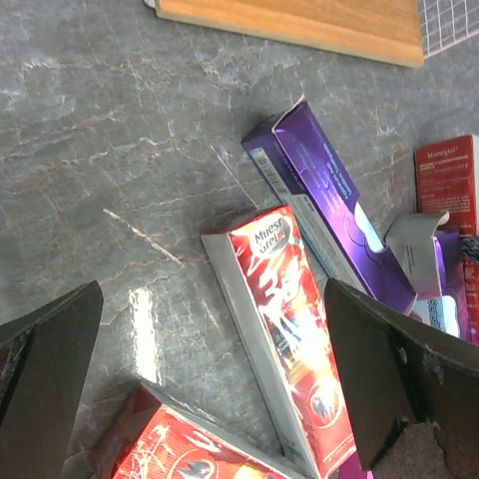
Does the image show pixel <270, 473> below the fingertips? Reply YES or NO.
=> YES
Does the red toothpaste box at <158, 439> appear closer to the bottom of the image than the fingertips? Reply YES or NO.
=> YES
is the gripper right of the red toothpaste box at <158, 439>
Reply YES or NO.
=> YES
